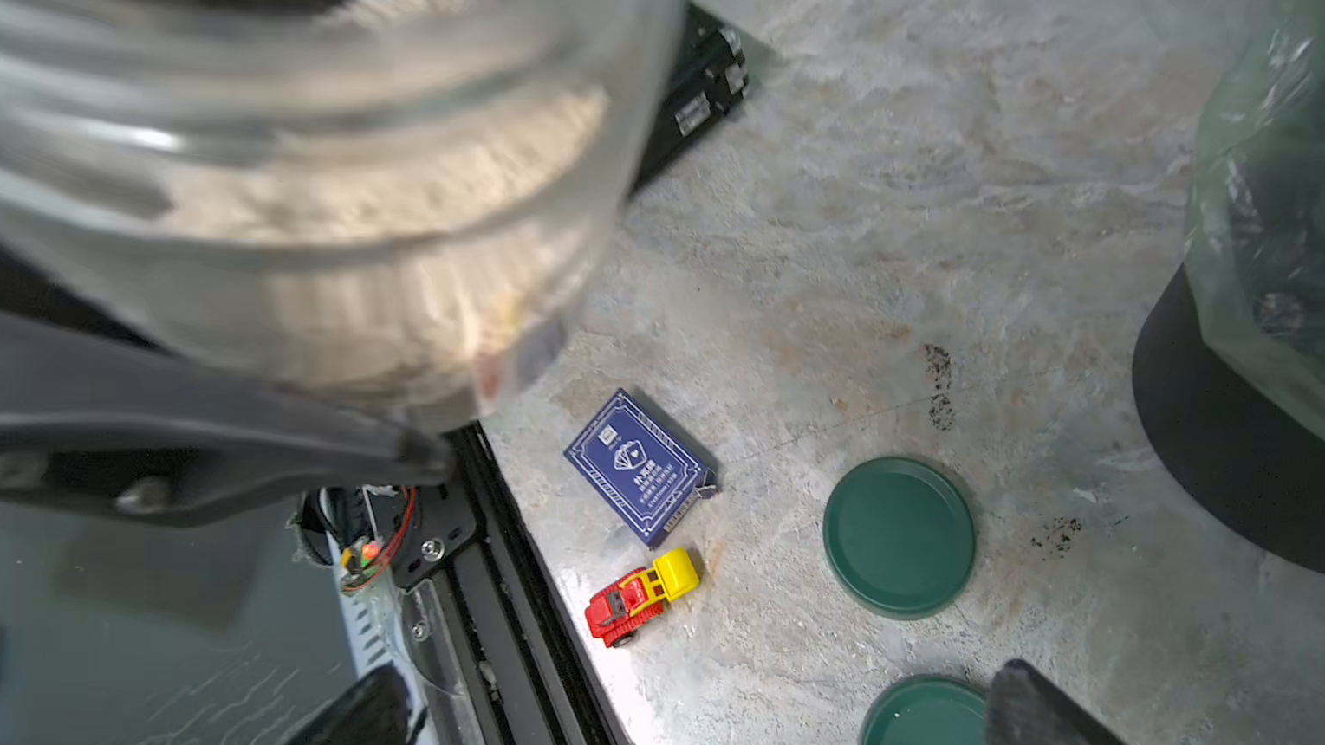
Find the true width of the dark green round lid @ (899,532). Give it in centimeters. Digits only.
8.0

